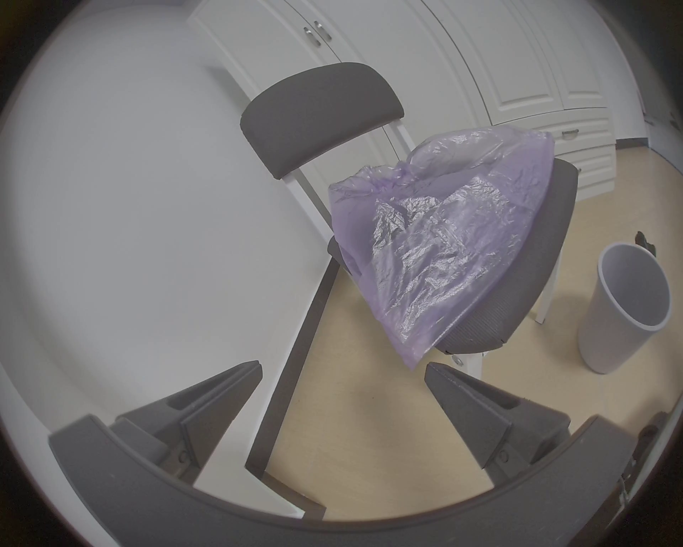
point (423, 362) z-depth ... 19.0 in
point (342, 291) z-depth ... 40.2 in
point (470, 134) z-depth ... 8.5 in
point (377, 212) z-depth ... 6.1 in
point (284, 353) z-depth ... 27.3 in
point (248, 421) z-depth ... 18.7 in
